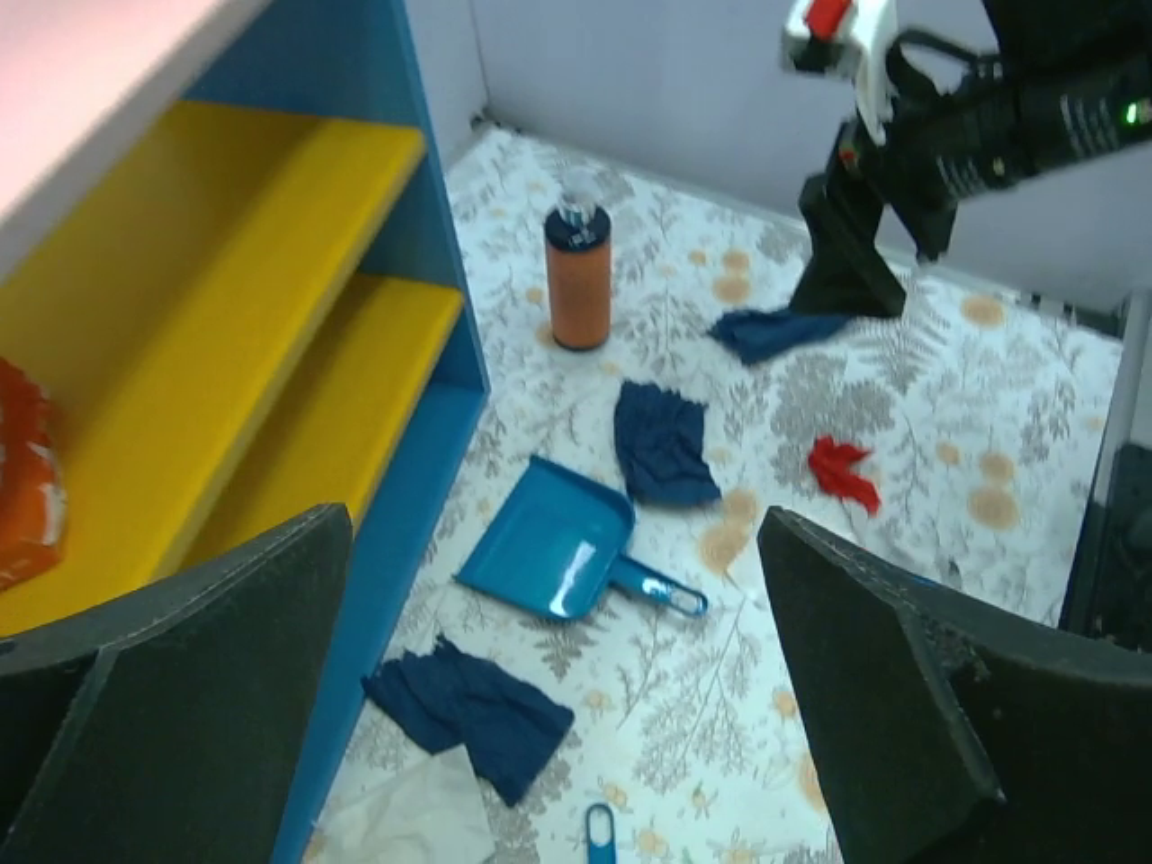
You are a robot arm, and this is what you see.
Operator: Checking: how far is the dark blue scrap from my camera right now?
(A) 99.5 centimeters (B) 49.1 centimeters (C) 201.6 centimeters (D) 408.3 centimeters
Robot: B
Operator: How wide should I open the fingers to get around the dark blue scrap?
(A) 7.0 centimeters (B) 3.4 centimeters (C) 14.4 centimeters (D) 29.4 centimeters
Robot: A
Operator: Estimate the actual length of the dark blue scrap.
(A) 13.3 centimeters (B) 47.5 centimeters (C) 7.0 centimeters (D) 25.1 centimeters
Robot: A
